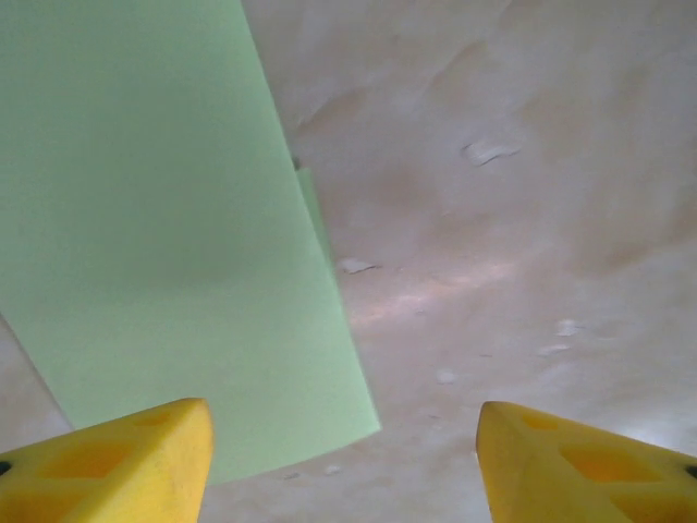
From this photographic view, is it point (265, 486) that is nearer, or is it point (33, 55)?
point (33, 55)

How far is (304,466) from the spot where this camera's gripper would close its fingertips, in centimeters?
7.8

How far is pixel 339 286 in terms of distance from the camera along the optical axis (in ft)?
0.453

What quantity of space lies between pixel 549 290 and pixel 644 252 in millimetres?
36

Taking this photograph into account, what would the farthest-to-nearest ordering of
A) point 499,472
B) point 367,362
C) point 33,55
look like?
1. point 367,362
2. point 33,55
3. point 499,472

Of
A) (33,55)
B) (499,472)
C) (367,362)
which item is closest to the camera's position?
(499,472)

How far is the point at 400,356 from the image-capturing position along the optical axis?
14.9 centimetres

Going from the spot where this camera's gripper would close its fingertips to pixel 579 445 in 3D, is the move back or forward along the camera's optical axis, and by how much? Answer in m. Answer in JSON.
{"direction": "back", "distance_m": 0.023}

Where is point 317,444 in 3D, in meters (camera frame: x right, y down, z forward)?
(-0.009, 0.065, 0.156)

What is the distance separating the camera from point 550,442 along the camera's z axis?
0.232ft

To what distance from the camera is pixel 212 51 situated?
11.3cm

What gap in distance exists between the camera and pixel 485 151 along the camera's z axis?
0.130 metres

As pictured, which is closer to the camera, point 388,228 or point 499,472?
point 499,472

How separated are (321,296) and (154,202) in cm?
5.8

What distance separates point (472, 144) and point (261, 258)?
0.073 m

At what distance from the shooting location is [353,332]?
14.4cm

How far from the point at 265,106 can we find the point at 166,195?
3.8 cm

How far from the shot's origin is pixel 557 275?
14.7 centimetres

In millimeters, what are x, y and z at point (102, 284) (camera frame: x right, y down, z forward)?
(-72, 6, 129)

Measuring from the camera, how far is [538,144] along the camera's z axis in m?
0.131

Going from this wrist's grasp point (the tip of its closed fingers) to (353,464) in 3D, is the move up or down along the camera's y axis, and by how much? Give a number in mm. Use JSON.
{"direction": "down", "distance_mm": 41}

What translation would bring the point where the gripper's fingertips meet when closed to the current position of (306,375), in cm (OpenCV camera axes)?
(-1.3, 0.3, 5.3)

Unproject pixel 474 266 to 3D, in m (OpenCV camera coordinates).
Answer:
(0.044, 0.000, 0.142)

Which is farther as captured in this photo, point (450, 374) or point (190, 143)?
point (450, 374)

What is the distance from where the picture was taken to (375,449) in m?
0.160

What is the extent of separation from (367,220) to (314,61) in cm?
4.7

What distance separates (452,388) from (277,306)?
7.1 cm
